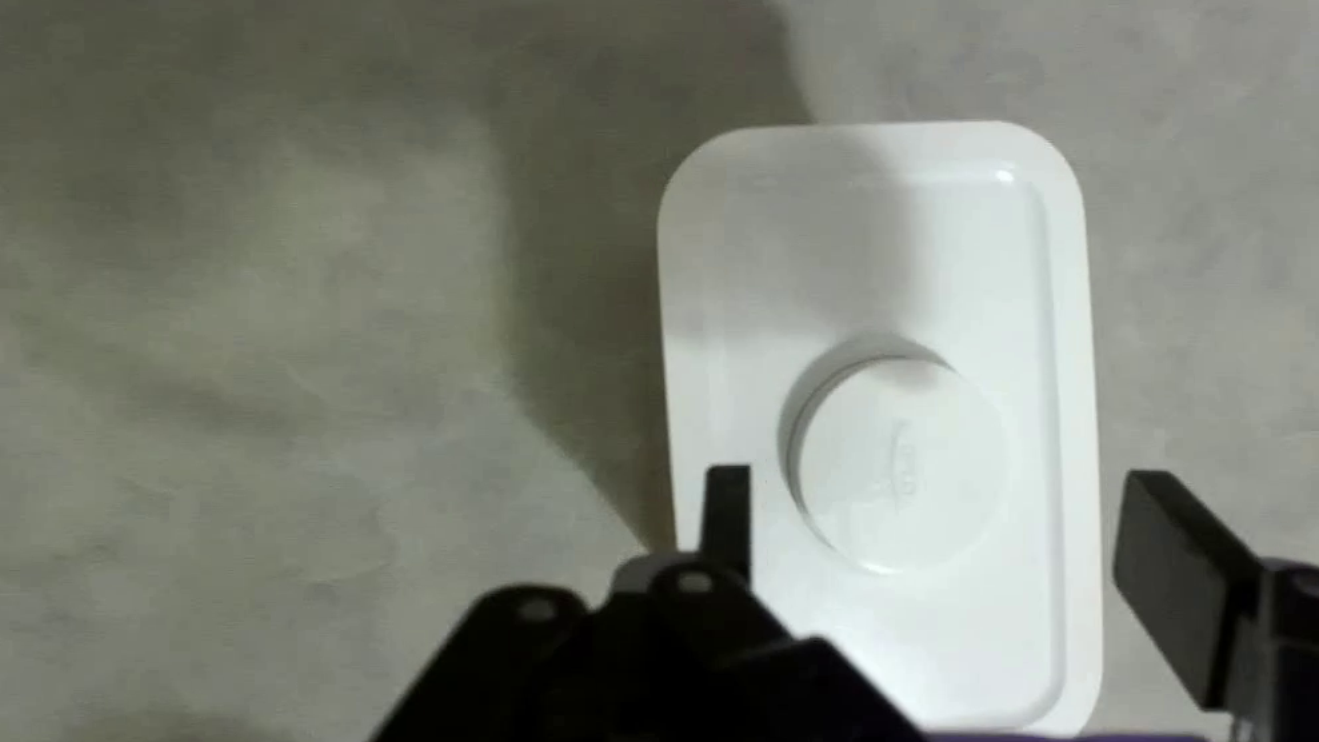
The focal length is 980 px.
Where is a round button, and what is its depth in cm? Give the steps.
Position in the image: (900, 450)
Opposite edges: (788, 465), (1007, 465)
Span in pixels = 1007 - 788 = 219 px
Actual span: about 5.3 cm
Distance = focal length * actual span / span in pixels = 980 * 5.3 / 219 = 23.7 cm
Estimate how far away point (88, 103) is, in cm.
34.3
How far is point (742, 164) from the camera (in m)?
0.22
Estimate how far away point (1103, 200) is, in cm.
41.1
